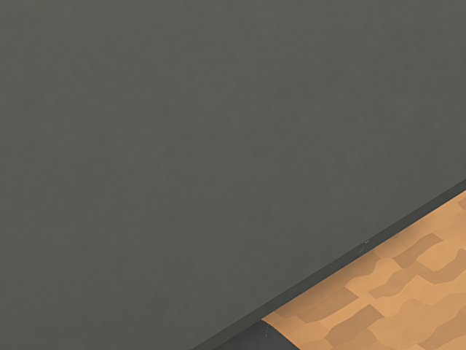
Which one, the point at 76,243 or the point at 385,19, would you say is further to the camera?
the point at 385,19

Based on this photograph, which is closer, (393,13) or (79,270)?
(79,270)

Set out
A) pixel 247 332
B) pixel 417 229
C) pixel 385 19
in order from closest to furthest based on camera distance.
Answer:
1. pixel 385 19
2. pixel 247 332
3. pixel 417 229

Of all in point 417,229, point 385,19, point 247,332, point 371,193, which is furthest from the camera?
point 417,229

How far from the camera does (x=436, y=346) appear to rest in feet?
2.451

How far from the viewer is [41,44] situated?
408 millimetres

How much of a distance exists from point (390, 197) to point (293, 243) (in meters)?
0.074

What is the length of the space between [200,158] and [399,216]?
18.6cm

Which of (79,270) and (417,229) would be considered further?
(417,229)

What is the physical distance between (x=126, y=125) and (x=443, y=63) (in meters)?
0.208

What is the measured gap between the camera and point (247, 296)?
58.5 centimetres

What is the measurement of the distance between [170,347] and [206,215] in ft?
0.250

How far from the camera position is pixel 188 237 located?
1.723 feet

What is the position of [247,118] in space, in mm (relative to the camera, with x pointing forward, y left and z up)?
(510, -6, 25)

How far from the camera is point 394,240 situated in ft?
2.703

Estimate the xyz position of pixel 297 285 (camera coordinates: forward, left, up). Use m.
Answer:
(0.614, -0.034, -0.058)

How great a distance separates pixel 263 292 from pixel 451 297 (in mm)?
232

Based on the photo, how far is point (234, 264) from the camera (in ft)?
1.844

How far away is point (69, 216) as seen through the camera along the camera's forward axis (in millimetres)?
464

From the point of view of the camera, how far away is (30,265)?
1.520 ft

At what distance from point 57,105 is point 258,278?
0.190 meters

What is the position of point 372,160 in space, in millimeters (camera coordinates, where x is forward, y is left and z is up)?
(599, -72, 8)

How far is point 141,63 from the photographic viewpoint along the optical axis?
17.60 inches
